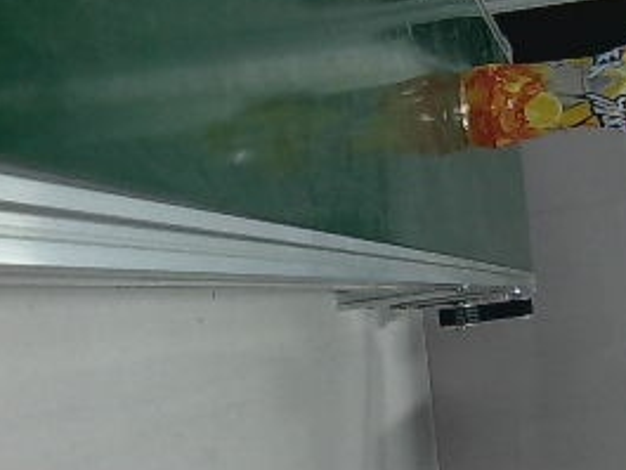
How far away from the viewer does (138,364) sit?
731 mm

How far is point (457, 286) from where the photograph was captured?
78.3cm

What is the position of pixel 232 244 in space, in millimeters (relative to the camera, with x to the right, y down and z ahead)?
(-25, 3, 350)

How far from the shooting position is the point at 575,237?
1552mm

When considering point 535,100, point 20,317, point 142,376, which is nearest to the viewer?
point 20,317

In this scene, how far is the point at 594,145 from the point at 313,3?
1.142 m

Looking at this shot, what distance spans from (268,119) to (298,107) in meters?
0.039

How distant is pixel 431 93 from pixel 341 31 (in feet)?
0.806

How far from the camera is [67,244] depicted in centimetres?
25.3

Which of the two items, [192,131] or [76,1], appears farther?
[192,131]

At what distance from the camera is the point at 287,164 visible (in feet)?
1.369

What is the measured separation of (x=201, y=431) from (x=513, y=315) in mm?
582

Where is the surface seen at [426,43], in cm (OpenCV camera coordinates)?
(7.9, -13.3, 76.3)

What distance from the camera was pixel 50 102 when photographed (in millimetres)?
256

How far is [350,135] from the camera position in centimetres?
51.5

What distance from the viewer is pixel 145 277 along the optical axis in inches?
11.67

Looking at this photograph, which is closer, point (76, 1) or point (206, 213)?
point (76, 1)

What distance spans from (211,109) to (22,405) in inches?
11.93

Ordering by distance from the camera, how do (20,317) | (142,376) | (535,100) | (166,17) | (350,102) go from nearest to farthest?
(166,17) < (350,102) < (20,317) < (142,376) < (535,100)

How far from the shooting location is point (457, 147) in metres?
0.840

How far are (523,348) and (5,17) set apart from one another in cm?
140.0

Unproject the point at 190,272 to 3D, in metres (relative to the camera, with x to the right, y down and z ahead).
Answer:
(-0.034, 0.011, 0.315)
